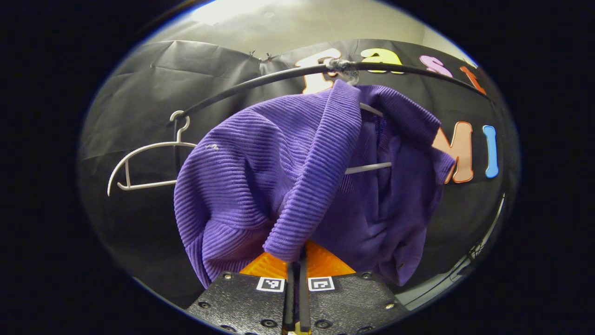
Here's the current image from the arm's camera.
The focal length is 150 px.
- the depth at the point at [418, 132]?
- 5.2 inches
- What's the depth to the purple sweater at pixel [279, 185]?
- 3.8 inches
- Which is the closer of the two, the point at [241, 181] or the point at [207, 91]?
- the point at [241, 181]
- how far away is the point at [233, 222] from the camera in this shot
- 3.3 inches
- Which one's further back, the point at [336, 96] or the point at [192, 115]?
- the point at [192, 115]
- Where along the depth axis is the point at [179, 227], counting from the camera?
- 2.9 inches
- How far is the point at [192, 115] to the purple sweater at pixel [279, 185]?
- 21.6 inches
